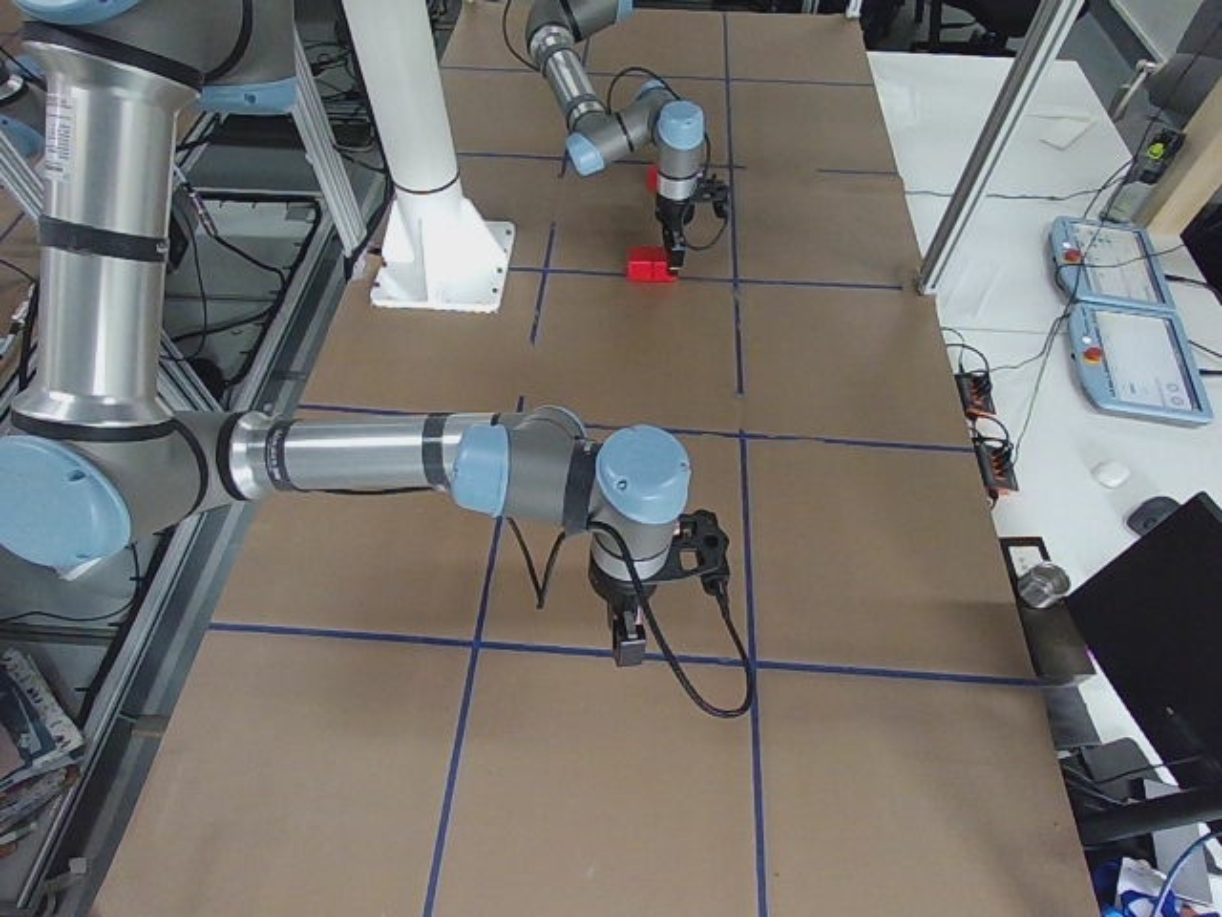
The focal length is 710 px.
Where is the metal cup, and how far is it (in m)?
(1041, 587), 1.085 m
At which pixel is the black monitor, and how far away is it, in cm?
(1152, 618), 85.5 cm
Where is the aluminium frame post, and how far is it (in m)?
(1049, 29), 1.019 m
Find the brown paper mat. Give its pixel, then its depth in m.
(447, 719), 0.965 m
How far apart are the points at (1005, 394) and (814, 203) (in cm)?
59.4
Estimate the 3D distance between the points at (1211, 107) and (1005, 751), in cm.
149.6
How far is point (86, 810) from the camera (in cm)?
164.7
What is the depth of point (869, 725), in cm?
95.9
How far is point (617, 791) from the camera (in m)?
0.913
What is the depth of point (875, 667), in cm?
100.4
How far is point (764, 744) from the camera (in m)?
0.945
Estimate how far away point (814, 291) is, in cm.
145.2
